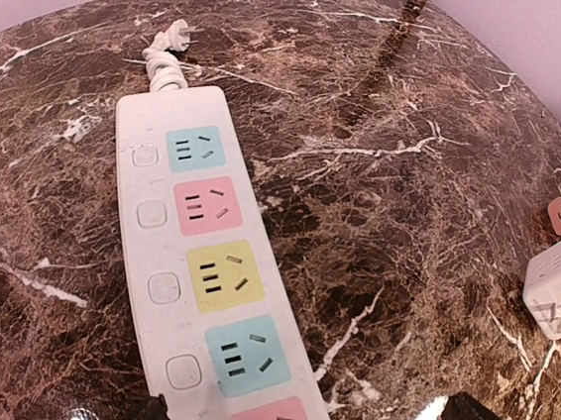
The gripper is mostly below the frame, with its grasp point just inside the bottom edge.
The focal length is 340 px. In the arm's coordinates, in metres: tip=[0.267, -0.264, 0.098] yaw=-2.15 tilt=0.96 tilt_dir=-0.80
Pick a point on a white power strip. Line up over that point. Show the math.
White power strip: at (207, 298)
Where the gripper would land: (274, 416)
Offset right in the image ≈ -0.033 m
Offset up in the image ≈ 0.055 m
Image right, in the arm's axes = (cos(yaw), sin(yaw)) = (cos(-2.15), sin(-2.15)) = (-0.547, -0.837)
Image up, in the arm's axes = (-sin(yaw), cos(yaw)) = (0.837, -0.547)
Move = offset right * image right + offset up * image up = -0.033 * (-0.547, -0.837) + 0.055 * (0.837, -0.547) = (0.064, -0.002) m
Target = tip + move = (0.267, -0.264) + (0.064, -0.002) = (0.331, -0.266) m
Length of the move = sqrt(0.064^2 + (-0.002)^2) = 0.064 m
Lined up to begin with (within 0.02 m)? 0.064 >= 0.02, so no
